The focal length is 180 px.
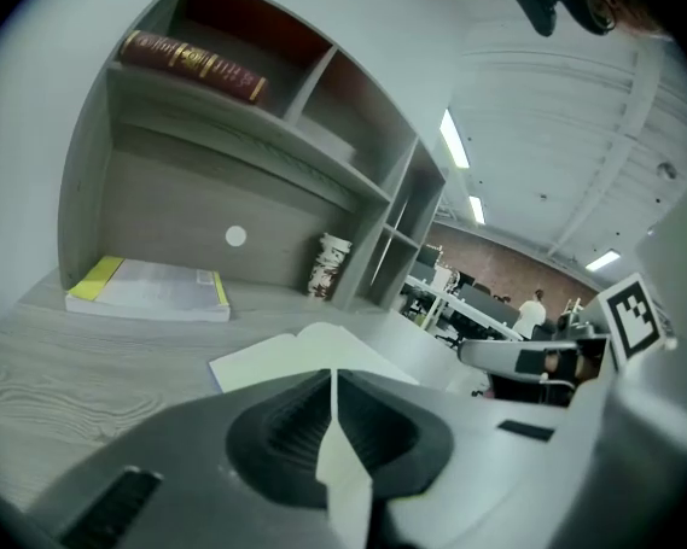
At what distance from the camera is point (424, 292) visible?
3.01 metres

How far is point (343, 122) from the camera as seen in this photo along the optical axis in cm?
41.1

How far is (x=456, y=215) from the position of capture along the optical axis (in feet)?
13.97

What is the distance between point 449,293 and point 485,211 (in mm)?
2795

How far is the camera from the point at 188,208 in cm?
29.5

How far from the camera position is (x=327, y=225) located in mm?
528

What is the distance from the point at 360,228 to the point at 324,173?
0.595 ft

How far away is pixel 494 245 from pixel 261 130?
219.84 inches

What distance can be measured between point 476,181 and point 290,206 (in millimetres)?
3887

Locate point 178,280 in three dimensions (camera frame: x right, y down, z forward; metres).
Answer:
(-0.315, 0.009, 0.274)

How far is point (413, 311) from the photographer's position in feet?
10.25

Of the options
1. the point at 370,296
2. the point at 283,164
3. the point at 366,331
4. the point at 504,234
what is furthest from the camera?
the point at 504,234

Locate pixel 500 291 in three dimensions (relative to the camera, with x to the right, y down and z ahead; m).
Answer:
(3.953, 0.395, 3.802)

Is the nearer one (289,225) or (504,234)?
(289,225)

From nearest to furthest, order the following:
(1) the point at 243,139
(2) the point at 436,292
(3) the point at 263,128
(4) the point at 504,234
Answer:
1. (3) the point at 263,128
2. (1) the point at 243,139
3. (2) the point at 436,292
4. (4) the point at 504,234

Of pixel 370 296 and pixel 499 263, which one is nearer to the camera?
pixel 370 296

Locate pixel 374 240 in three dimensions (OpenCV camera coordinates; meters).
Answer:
(0.083, -0.090, 0.477)

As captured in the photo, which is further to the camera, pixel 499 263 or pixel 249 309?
pixel 499 263

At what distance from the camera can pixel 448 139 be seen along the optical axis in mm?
1707

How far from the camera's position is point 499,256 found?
12.831 ft

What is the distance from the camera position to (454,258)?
4.65 m

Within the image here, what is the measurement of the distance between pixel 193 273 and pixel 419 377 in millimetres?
530

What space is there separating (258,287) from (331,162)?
34.0cm
